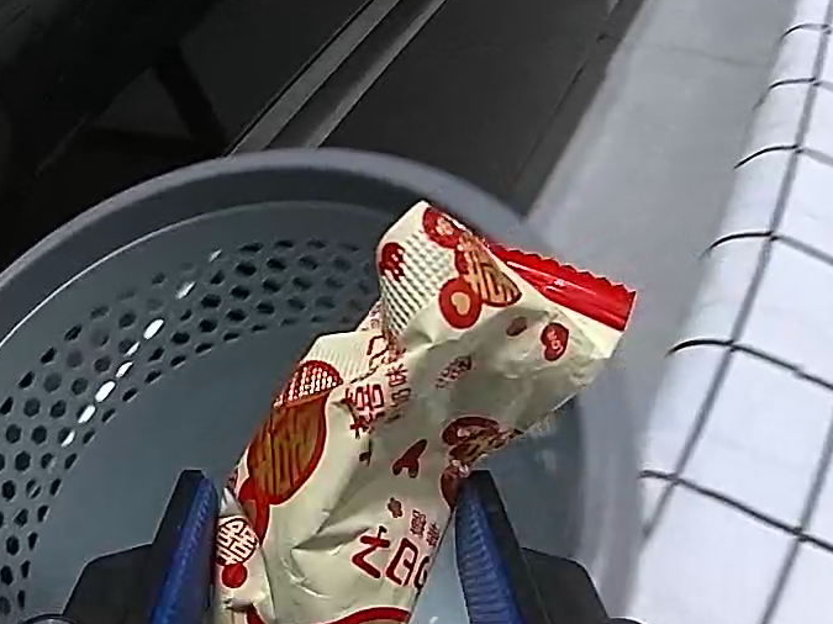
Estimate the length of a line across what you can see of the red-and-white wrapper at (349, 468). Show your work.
True size ≈ 3.2 cm
Endpoints: (269, 414), (443, 531)
Apparent size = √((443 - 269)² + (531 - 414)²) = 210 px
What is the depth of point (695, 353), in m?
0.208
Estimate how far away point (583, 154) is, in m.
0.878
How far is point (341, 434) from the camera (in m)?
0.103
